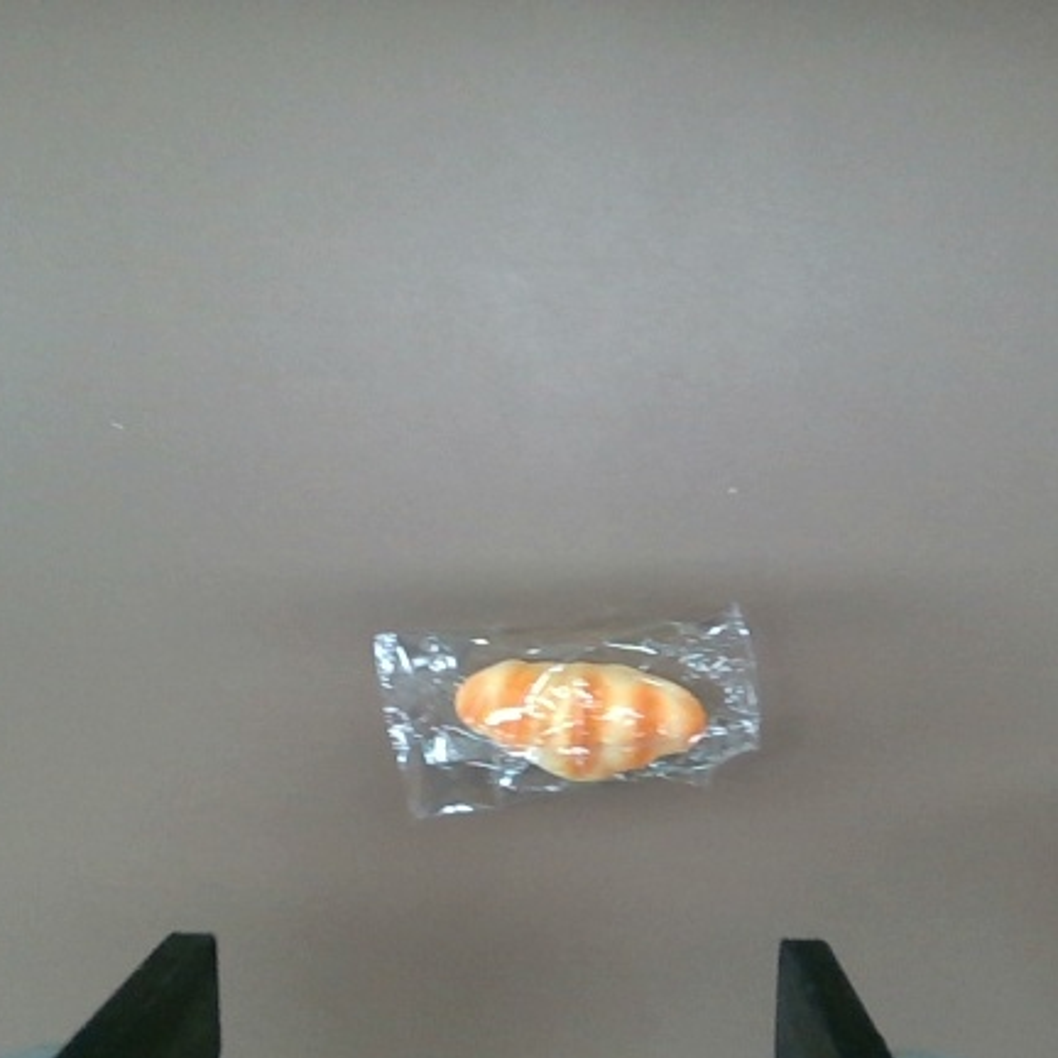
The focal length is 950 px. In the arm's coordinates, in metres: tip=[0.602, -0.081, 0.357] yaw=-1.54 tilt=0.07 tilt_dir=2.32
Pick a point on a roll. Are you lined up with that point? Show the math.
Roll: at (571, 711)
Where the gripper would land: (568, 559)
Error right in the image: about 0.003 m
Error up in the image: about -0.072 m
Image right, in the arm's axes = (cos(yaw), sin(yaw)) = (cos(-1.54), sin(-1.54)) = (0.031, -1.000)
Image up, in the arm's axes = (-sin(yaw), cos(yaw)) = (1.000, 0.031)
Move = error right * image right + error up * image up = 0.003 * (0.031, -1.000) + (-0.072) * (1.000, 0.031) = (-0.072, -0.005) m
Target = tip + move = (0.602, -0.081) + (-0.072, -0.005) = (0.530, -0.086) m
Distance to move = sqrt((-0.072)^2 + (-0.005)^2) = 0.072 m
Lined up (within 0.02 m)? 0.072 >= 0.02, so no
